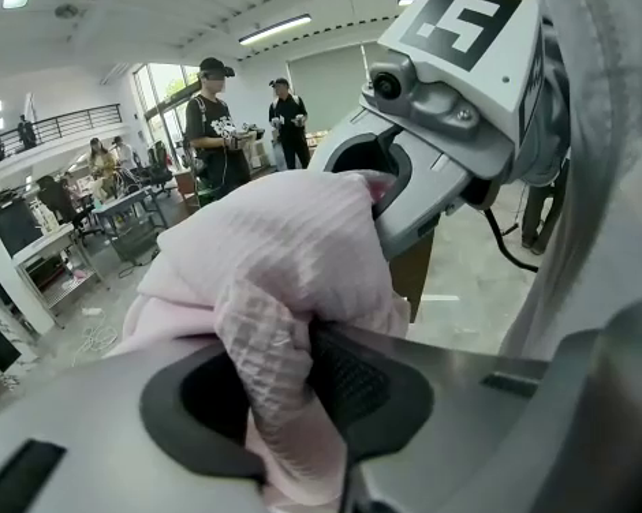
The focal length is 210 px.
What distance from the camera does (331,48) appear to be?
9.817 ft

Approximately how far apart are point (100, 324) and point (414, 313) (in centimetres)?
229.2

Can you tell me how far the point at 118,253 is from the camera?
5.865 feet

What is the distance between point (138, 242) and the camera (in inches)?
76.55

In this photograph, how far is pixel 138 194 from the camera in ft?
5.600

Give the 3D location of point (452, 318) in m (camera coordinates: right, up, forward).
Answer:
(0.743, -0.360, 1.099)

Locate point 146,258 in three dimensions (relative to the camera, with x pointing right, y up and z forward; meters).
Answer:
(-2.036, -0.093, 1.918)

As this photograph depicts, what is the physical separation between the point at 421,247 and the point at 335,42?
185.69 inches

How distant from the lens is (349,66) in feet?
10.761

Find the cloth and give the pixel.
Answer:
(273, 354)

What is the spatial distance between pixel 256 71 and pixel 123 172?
12.565 ft

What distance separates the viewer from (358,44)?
2.918 metres

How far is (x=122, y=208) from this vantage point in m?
1.582

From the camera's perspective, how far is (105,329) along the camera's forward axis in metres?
1.086
